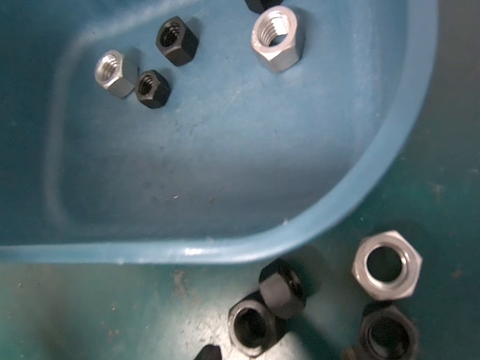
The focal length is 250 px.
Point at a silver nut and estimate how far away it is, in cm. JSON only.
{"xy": [276, 23], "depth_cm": 13.3}
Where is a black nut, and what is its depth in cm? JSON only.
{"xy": [176, 41], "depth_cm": 15.1}
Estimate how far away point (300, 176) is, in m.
0.128
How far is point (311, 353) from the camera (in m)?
0.117
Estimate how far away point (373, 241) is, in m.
0.104
